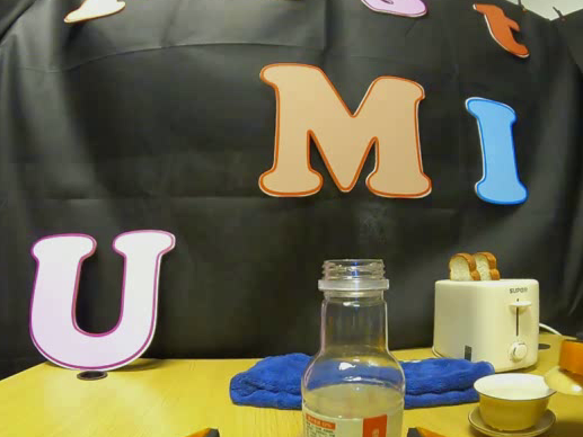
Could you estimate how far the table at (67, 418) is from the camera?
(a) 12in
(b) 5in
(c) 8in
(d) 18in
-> a
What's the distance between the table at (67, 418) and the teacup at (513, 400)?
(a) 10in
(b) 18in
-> b
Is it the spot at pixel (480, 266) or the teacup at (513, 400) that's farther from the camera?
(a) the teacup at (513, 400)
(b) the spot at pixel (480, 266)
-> b
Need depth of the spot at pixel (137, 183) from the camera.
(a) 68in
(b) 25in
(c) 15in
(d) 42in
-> b
